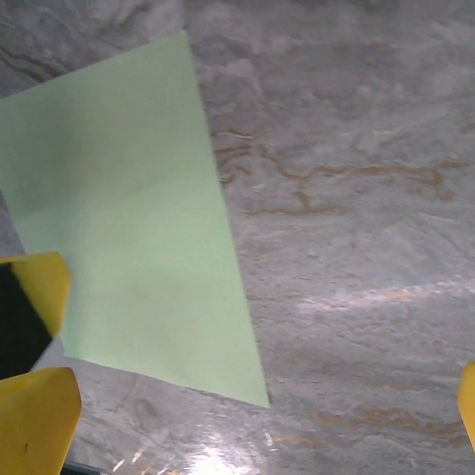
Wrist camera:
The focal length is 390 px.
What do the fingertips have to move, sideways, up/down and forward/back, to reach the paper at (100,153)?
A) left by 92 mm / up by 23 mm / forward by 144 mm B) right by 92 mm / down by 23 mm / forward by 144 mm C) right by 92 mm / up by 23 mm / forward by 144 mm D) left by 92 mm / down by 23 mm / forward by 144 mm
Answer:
A
